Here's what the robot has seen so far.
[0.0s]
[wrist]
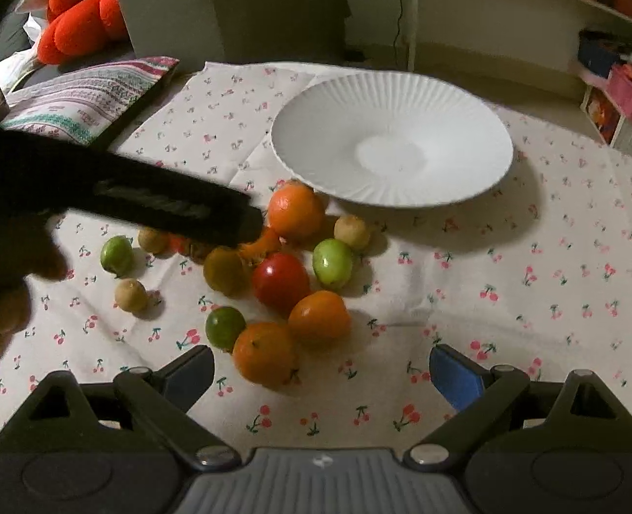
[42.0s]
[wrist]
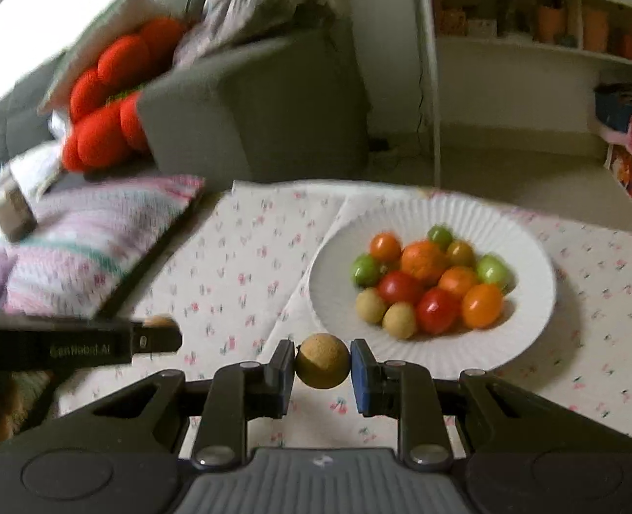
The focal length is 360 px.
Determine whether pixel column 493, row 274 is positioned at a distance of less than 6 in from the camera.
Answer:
no
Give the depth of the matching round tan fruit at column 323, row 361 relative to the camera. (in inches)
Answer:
5.0 in
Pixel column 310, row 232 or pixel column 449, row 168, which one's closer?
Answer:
pixel column 310, row 232
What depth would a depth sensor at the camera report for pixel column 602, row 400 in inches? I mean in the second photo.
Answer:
7.7 in
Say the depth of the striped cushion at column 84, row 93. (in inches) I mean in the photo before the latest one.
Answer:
14.8 in
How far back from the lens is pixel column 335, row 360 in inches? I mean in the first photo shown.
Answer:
8.3 in
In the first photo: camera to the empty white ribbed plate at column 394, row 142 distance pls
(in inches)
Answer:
12.9 in
